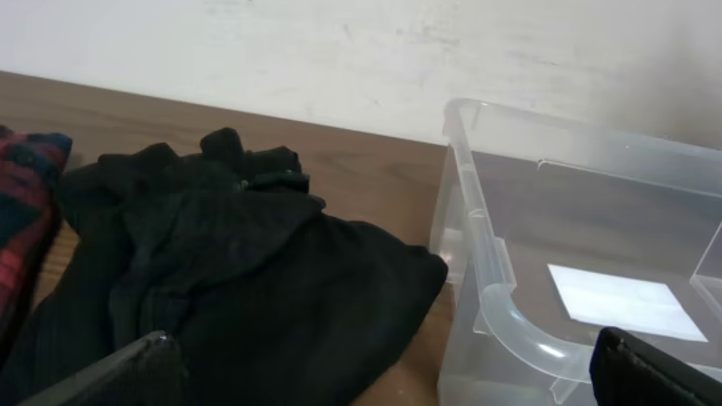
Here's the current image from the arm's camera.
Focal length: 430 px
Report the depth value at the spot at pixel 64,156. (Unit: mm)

385 millimetres.

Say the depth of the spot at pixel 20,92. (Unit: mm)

544 millimetres.

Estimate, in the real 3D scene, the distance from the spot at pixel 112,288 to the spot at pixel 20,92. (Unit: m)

0.454 metres.

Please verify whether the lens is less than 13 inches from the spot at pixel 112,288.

Yes.

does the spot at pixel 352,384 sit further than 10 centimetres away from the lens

Yes.

